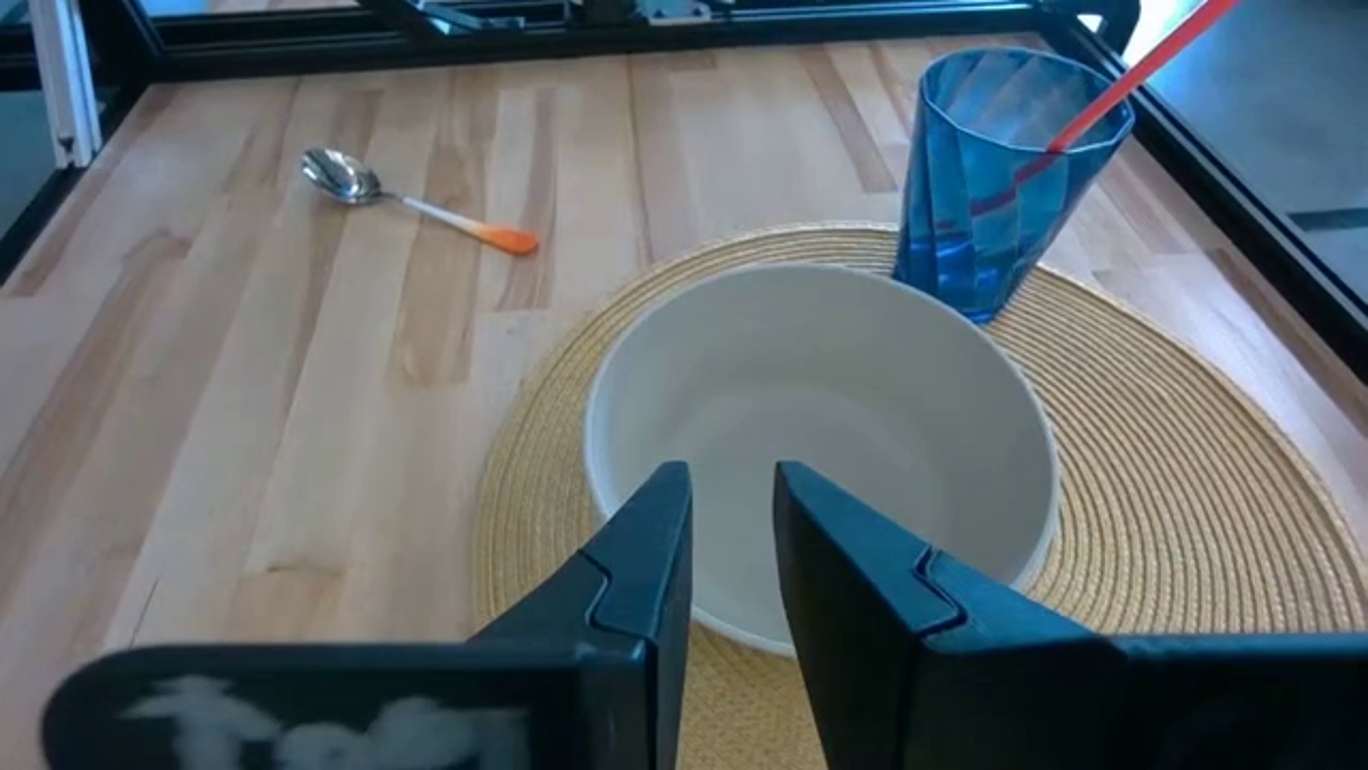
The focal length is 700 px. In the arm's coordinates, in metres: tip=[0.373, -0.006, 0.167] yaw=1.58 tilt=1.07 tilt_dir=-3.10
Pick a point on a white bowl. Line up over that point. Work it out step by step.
White bowl: at (800, 362)
Spot straight below the gripper: (736, 762)
Gap right in the image ≈ 0.037 m
Gap up in the image ≈ 0.163 m
Image right, in the arm's axes = (cos(yaw), sin(yaw)) = (cos(1.58), sin(1.58)) = (-0.009, 1.000)
Image up, in the arm's axes = (-sin(yaw), cos(yaw)) = (-1.000, -0.009)
Move = gap right · image right + gap up · image up = 0.037 · (-0.009, 1.000) + 0.163 · (-1.000, -0.009) = (-0.163, 0.036) m
Target = tip + move = (0.373, -0.006) + (-0.163, 0.036) = (0.210, 0.030) m
Length of the move = √((-0.163)² + 0.036²) = 0.167 m
Lined up already (within 0.02 m)? 0.167 ≥ 0.02, so no
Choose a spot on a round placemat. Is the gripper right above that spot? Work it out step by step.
Round placemat: at (1204, 544)
Spot straight below the gripper: (736, 762)
Gap right in the image ≈ 0.201 m
Gap up in the image ≈ 0.081 m
Image right, in the arm's axes = (cos(yaw), sin(yaw)) = (cos(1.58), sin(1.58)) = (-0.009, 1.000)
Image up, in the arm's axes = (-sin(yaw), cos(yaw)) = (-1.000, -0.009)
Move = gap right · image right + gap up · image up = 0.201 · (-0.009, 1.000) + 0.081 · (-1.000, -0.009) = (-0.083, 0.200) m
Target = tip + move = (0.373, -0.006) + (-0.083, 0.200) = (0.290, 0.194) m
Length of the move = √((-0.083)² + 0.200²) = 0.217 m
Lined up (within 0.02 m)? 0.217 ≥ 0.02, so no
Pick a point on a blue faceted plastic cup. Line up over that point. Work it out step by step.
Blue faceted plastic cup: at (995, 191)
Spot straight below the gripper: (736, 762)
Gap right in the image ≈ 0.120 m
Gap up in the image ≈ 0.200 m
Image right, in the arm's axes = (cos(yaw), sin(yaw)) = (cos(1.58), sin(1.58)) = (-0.009, 1.000)
Image up, in the arm's axes = (-sin(yaw), cos(yaw)) = (-1.000, -0.009)
Move = gap right · image right + gap up · image up = 0.120 · (-0.009, 1.000) + 0.200 · (-1.000, -0.009) = (-0.201, 0.118) m
Target = tip + move = (0.373, -0.006) + (-0.201, 0.118) = (0.172, 0.112) m
Length of the move = √((-0.201)² + 0.118²) = 0.233 m
Lined up already (within 0.02 m)? 0.233 ≥ 0.02, so no
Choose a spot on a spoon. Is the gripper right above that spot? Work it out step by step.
Spoon: at (338, 174)
Spot straight below the gripper: (736, 762)
Gap right in the image ≈ -0.231 m
Gap up in the image ≈ 0.320 m
Image right, in the arm's axes = (cos(yaw), sin(yaw)) = (cos(1.58), sin(1.58)) = (-0.009, 1.000)
Image up, in the arm's axes = (-sin(yaw), cos(yaw)) = (-1.000, -0.009)
Move = gap right · image right + gap up · image up = -0.231 · (-0.009, 1.000) + 0.320 · (-1.000, -0.009) = (-0.318, -0.234) m
Target = tip + move = (0.373, -0.006) + (-0.318, -0.234) = (0.055, -0.240) m
Length of the move = √((-0.318)² + (-0.234)²) = 0.395 m
Lined up (within 0.02 m)? 0.395 ≥ 0.02, so no
